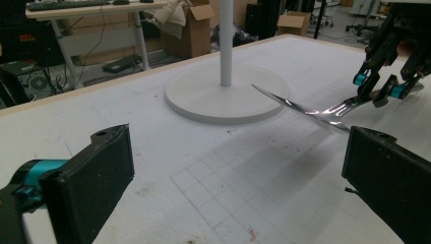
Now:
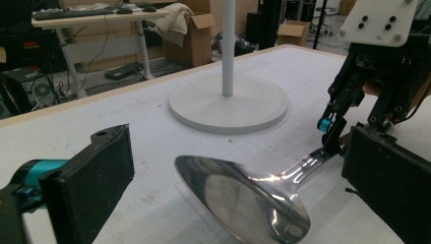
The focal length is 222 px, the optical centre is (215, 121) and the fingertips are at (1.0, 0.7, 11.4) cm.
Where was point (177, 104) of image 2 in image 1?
[174, 94]
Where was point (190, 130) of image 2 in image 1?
[187, 121]
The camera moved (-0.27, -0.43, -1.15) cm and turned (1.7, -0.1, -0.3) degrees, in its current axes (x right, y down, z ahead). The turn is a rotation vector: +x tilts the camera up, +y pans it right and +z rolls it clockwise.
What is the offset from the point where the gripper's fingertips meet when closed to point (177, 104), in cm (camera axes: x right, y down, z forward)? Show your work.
In image 1: (174, 94)
Lens distortion: small
Corrected for the turn = (174, 94) rotated by (-1.7, 0.1, 0.3) degrees = (175, 100)
Parallax in y = 100 - 104 = -4 px, too small to triangulate
Estimated depth ≈ 36.7 cm
Right of the camera = (x - centre x) × depth / focal length = (177 - 215) × 36.7 / 222 = -6.3 cm
Down from the camera = (y - centre y) × depth / focal length = (104 - 121) × 36.7 / 222 = -2.8 cm
From the fingertips = (right, down, depth) - fingertips = (-6.3, -2.8, 36.7) - (1.0, 0.7, 11.4) = (-7.3, -3.5, 25.3) cm
Is that point where the fingertips would close? no
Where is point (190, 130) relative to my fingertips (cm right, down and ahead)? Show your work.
In image 1: (187, 121)
Lens distortion: small
Corrected for the turn = (187, 121) rotated by (-1.7, 0.1, 0.3) degrees = (187, 127)
Parallax in x = 187 - 190 = -3 px, too small to triangulate
Estimated depth ≈ 32.3 cm
Right of the camera = (x - centre x) × depth / focal length = (190 - 215) × 32.3 / 222 = -3.6 cm
Down from the camera = (y - centre y) × depth / focal length = (130 - 121) × 32.3 / 222 = 1.3 cm
From the fingertips = (right, down, depth) - fingertips = (-3.6, 1.3, 32.3) - (1.0, 0.7, 11.4) = (-4.6, 0.6, 20.9) cm
Is that point where the fingertips would close? no
